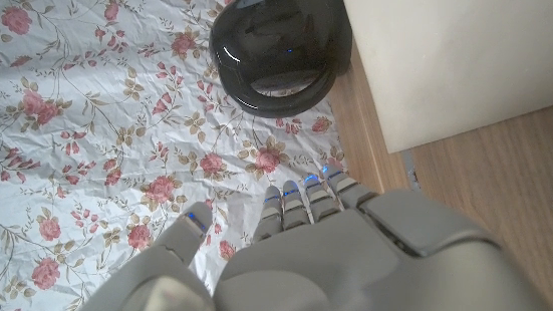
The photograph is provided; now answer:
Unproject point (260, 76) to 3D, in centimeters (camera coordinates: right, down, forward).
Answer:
(-2.4, -11.1, 35.7)

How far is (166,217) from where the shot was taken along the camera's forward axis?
48.5cm

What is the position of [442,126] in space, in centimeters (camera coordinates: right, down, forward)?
(12.8, -2.0, 16.8)

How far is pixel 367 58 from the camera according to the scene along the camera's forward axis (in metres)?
0.255

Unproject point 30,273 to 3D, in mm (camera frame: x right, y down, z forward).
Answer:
(-532, 237, 505)

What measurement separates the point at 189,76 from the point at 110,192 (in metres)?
0.288

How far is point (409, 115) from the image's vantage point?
0.205m

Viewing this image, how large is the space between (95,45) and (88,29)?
0.042 metres

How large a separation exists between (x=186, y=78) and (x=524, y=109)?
561mm

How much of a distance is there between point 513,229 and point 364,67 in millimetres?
196

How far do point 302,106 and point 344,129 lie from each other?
0.162m

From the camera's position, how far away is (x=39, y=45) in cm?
59.2

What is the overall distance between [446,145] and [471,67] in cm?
6.8

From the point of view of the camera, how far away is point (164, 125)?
1.745 feet

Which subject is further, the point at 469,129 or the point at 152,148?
the point at 152,148

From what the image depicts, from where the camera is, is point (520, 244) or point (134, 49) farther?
point (134, 49)

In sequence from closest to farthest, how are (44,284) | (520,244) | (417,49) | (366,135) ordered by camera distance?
(520,244)
(417,49)
(366,135)
(44,284)

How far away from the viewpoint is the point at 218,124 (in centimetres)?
52.0

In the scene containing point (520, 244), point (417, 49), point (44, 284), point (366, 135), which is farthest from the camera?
point (44, 284)

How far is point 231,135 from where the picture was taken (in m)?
0.514

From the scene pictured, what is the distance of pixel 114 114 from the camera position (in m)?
0.546

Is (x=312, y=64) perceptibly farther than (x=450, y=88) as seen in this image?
Yes

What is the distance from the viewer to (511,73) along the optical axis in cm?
11.3
